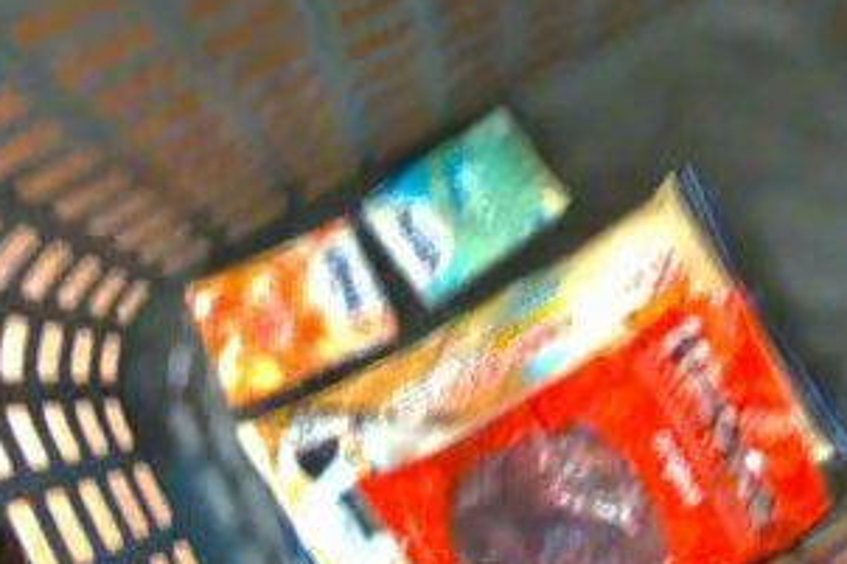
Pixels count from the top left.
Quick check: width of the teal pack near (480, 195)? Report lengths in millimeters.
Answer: 74 millimeters.
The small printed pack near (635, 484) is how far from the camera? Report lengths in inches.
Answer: 13.9 inches.
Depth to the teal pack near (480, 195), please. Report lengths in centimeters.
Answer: 38.5 centimeters.
